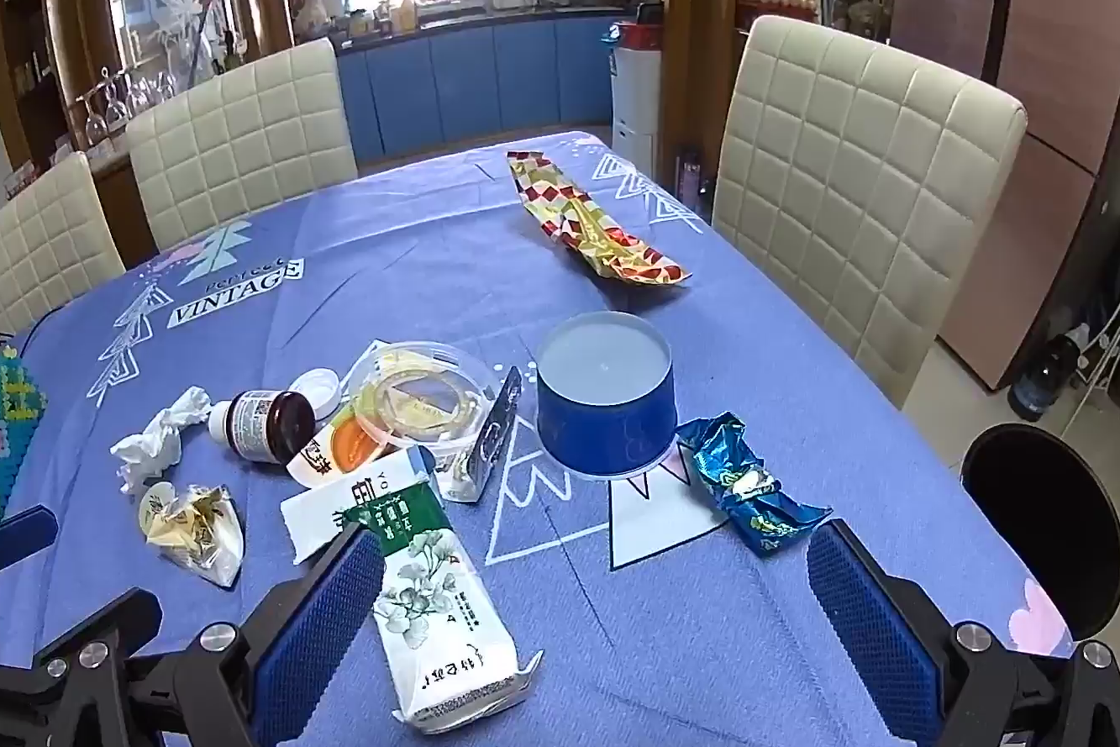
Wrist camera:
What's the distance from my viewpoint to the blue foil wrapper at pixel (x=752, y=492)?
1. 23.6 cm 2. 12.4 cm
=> 1.
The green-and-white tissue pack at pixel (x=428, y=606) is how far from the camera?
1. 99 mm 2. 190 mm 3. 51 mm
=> 2.
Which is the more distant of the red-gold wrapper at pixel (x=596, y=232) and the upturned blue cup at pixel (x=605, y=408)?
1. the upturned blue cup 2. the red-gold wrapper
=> 2.
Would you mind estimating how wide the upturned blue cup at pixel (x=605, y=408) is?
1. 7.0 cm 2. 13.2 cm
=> 1.
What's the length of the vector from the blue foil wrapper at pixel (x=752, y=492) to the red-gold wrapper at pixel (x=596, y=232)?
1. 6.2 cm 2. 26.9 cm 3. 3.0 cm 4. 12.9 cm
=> 2.
